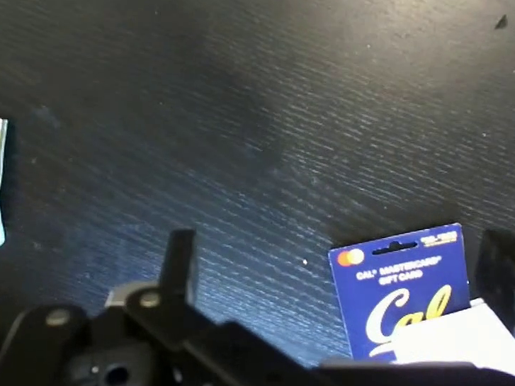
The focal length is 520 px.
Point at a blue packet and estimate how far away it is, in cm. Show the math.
Location: (399, 274)
Opposite edges: (340, 310), (467, 282)
Span in the image = √((467 - 340)² + (310 - 282)²) = 130 px
True span ≈ 9.3 cm
Depth = focal length × true span / span in the image = 520 × 9.3 / 130 = 37.2 cm
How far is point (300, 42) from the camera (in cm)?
32.6
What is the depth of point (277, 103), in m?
0.340
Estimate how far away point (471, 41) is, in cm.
32.1
